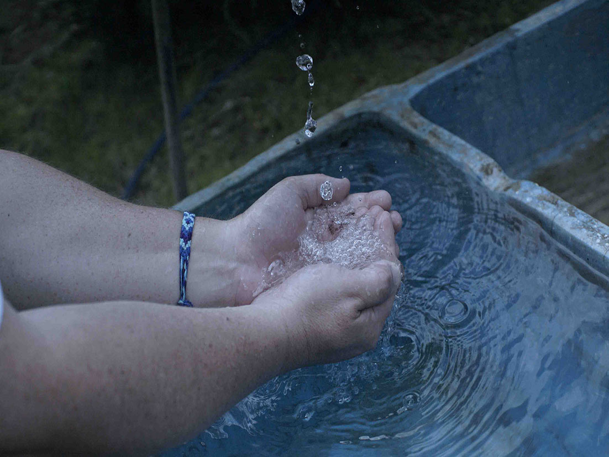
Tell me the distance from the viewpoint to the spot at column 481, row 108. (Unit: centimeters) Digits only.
76.2
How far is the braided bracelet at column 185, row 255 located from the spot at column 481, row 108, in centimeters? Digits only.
28.4
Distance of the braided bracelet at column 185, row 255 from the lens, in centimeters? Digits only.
61.9
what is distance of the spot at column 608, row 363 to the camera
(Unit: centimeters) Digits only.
55.7
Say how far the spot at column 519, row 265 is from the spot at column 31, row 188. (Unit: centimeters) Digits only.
31.6
